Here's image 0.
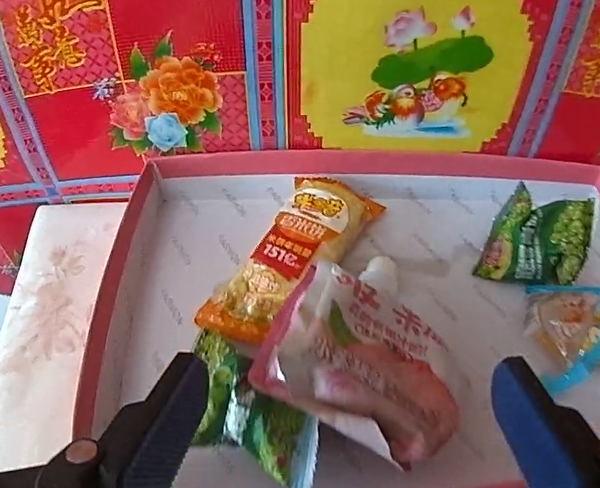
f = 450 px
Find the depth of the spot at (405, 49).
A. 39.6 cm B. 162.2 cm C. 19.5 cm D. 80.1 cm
C
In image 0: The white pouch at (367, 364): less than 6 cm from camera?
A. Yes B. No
B
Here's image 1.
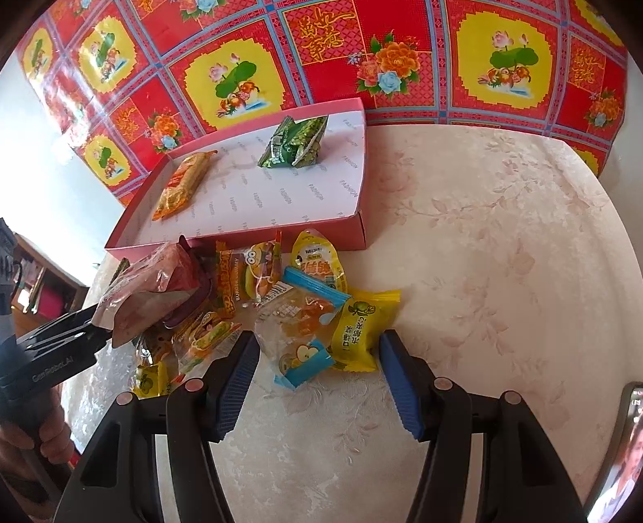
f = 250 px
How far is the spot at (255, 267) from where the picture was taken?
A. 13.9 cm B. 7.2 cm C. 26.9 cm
A
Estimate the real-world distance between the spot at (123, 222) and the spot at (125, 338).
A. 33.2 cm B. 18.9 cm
B
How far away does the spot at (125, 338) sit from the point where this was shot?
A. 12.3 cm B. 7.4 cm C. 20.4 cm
A
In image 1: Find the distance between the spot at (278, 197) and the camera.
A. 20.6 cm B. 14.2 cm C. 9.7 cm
A
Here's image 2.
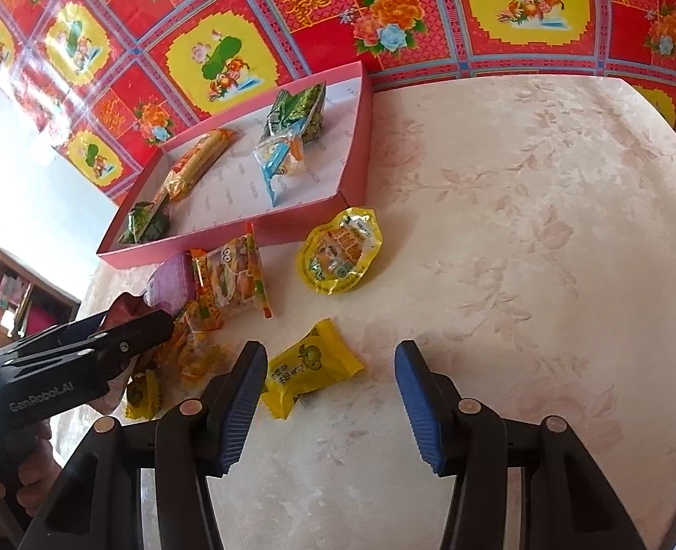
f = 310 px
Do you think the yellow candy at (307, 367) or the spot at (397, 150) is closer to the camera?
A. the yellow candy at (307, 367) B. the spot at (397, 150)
A
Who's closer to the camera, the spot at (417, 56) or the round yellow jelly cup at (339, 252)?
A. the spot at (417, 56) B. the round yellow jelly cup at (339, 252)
B
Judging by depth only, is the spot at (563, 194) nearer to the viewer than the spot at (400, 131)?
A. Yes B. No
A
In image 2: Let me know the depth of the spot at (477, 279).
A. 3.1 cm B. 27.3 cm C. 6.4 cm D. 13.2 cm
D
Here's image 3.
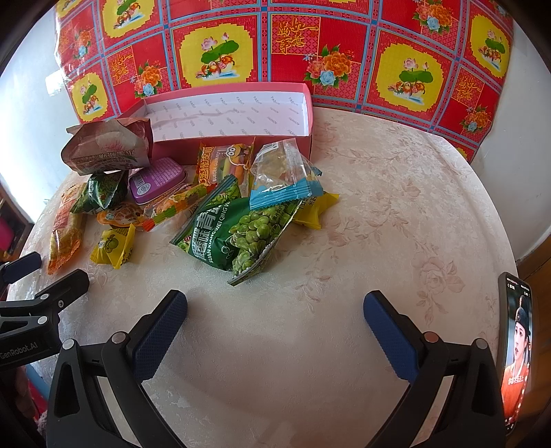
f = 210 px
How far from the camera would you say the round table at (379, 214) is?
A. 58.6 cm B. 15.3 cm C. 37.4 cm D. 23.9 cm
B
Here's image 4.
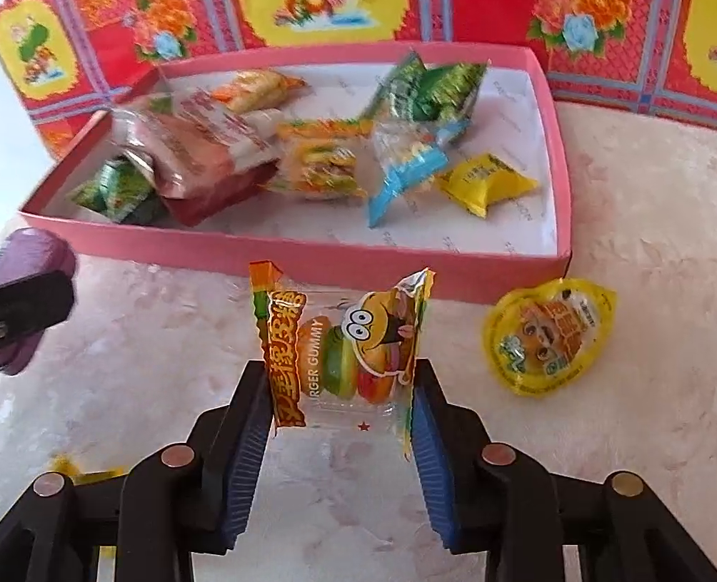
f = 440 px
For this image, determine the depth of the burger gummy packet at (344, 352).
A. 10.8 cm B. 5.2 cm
A
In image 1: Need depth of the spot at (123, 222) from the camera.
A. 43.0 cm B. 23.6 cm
B
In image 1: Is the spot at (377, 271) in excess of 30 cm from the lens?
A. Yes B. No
B
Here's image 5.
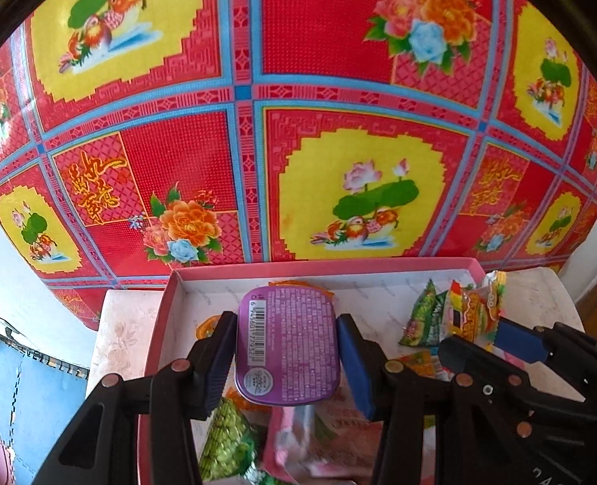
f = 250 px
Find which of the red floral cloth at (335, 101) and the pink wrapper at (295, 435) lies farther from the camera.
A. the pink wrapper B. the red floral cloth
B
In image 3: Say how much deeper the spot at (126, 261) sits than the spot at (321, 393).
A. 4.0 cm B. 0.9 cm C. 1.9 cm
A
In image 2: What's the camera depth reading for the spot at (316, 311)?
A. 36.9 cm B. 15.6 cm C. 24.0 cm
B
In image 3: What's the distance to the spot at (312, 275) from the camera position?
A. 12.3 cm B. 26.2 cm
A
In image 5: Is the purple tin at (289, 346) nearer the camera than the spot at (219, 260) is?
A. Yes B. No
A
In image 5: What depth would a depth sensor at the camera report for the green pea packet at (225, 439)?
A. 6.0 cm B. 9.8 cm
B
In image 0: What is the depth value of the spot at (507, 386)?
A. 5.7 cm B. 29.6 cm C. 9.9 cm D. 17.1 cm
C
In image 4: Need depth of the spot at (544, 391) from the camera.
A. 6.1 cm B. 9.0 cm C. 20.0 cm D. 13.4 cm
D
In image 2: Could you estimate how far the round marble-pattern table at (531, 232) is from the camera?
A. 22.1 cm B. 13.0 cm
B
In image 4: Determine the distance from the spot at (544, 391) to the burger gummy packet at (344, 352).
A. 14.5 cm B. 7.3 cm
B
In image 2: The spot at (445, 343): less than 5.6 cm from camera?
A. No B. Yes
A
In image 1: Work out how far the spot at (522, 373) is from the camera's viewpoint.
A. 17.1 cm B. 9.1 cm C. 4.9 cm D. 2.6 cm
B
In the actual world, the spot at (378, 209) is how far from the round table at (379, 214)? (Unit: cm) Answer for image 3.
0.5 cm
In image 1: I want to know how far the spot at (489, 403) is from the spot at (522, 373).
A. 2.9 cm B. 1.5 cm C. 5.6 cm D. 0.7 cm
C
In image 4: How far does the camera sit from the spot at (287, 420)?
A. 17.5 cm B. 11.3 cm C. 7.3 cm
B
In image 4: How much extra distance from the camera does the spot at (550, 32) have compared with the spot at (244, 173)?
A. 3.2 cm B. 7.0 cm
A
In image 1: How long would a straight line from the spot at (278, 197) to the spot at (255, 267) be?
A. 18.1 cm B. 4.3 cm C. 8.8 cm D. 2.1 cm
C
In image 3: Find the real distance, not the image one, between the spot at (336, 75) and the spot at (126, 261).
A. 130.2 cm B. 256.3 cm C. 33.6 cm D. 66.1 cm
C
